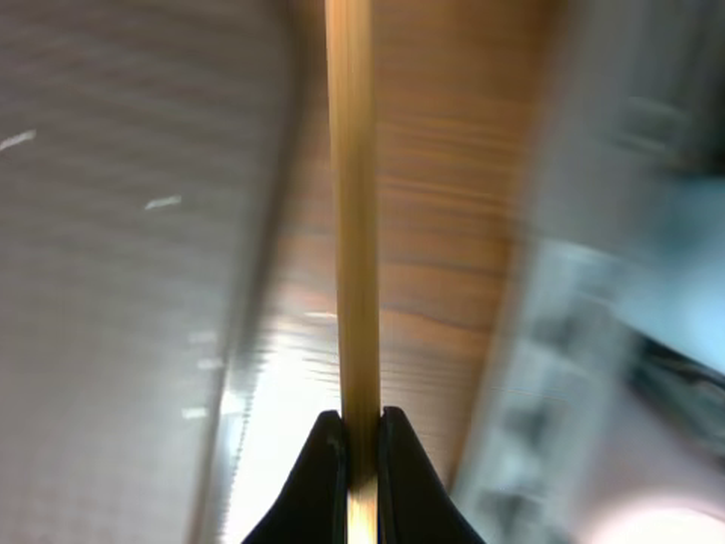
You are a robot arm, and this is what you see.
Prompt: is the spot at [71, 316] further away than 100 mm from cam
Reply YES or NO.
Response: YES

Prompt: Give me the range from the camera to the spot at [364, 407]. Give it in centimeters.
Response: 9.2 cm

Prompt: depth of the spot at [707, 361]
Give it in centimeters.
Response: 15.3 cm

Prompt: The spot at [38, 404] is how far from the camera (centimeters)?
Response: 27.4 cm

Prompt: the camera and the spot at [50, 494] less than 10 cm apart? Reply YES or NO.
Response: NO

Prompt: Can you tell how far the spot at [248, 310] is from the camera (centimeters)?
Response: 25.5 cm

